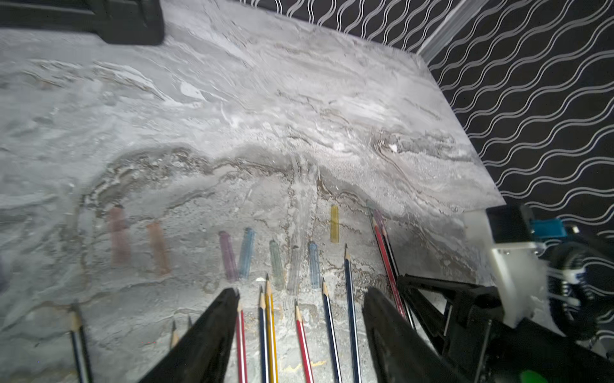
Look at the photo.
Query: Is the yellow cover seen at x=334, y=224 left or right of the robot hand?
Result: Right
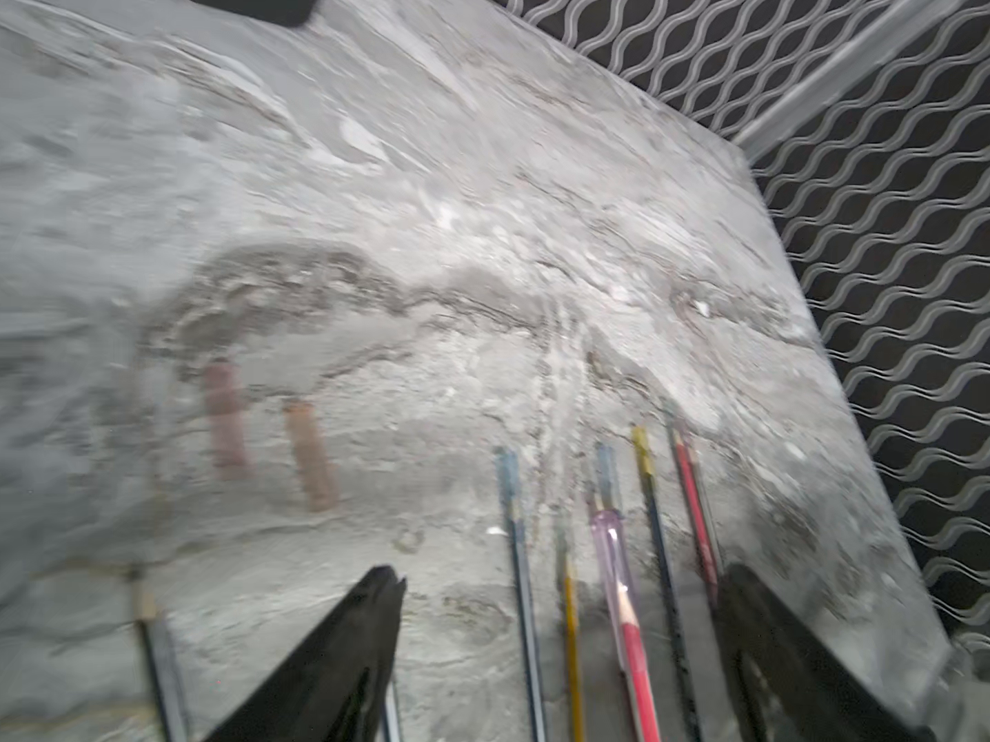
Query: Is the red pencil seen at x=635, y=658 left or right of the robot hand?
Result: Right
